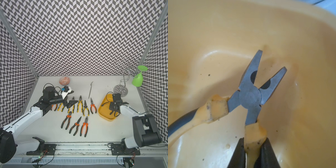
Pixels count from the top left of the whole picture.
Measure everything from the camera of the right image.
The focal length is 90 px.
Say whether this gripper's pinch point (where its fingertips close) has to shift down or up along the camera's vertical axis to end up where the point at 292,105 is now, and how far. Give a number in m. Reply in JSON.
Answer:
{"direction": "up", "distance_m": 0.031}

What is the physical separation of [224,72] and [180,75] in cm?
4.9

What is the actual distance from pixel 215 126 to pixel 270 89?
7.9cm

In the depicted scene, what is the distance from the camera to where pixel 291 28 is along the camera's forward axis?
71mm

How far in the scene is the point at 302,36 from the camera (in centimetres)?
7.1

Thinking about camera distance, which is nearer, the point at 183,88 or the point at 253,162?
the point at 253,162

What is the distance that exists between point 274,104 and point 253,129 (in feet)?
0.145

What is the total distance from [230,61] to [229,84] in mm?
27

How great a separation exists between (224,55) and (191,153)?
123 mm

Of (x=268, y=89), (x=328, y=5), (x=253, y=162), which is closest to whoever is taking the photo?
(x=253, y=162)

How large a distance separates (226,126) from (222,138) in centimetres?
1.5

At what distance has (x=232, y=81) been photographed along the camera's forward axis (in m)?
0.110

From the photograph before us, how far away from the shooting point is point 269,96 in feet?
0.322

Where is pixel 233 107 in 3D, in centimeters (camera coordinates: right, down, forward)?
(-1.7, 2.1, 8.6)

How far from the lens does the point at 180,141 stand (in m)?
0.111

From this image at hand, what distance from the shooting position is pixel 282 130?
4.32 inches

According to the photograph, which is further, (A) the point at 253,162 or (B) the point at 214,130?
(B) the point at 214,130

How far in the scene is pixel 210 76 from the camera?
0.365 feet

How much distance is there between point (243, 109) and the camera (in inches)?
4.33

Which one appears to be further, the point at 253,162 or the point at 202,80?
the point at 202,80

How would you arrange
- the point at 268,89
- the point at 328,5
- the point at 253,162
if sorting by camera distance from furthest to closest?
the point at 328,5 > the point at 268,89 > the point at 253,162

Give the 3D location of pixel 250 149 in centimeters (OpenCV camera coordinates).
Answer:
(-0.1, 4.7, 6.9)

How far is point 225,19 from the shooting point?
8.6cm

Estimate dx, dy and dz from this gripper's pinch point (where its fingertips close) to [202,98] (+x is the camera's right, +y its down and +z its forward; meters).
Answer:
(-0.057, -0.037, 0.018)

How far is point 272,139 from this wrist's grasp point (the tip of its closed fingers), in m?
0.032

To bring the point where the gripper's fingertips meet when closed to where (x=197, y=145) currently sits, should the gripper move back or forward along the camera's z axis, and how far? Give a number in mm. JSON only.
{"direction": "forward", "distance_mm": 19}

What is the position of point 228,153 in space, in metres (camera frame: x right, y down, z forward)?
(-0.029, 0.080, 0.110)
